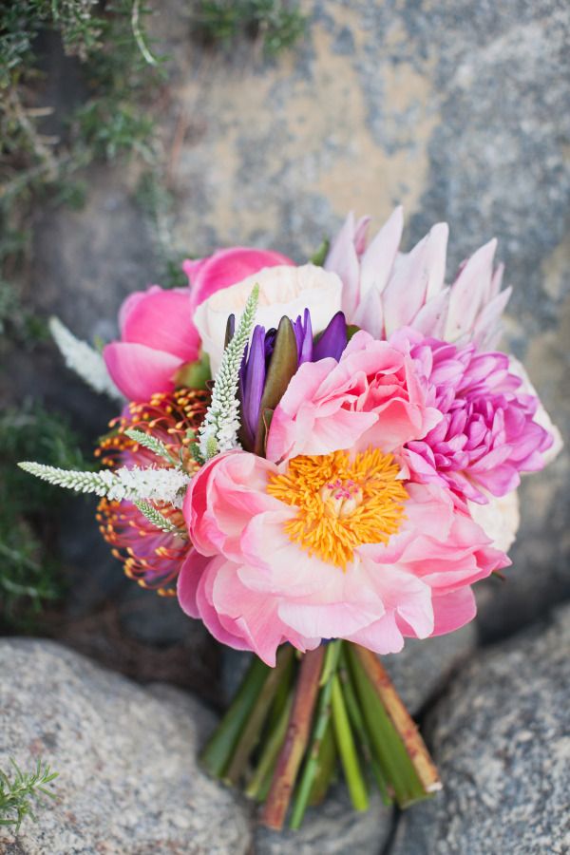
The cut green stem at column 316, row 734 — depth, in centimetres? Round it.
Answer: Somewhere near 67 centimetres.
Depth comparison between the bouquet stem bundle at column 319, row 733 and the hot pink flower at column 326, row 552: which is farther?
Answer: I think the bouquet stem bundle.
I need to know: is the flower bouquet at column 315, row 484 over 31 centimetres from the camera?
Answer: yes
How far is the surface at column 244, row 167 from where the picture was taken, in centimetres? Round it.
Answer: It's about 76 centimetres away.
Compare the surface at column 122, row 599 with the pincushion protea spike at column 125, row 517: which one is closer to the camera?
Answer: That's the pincushion protea spike at column 125, row 517.
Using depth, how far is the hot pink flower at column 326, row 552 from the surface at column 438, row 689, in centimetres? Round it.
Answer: About 26 centimetres apart.
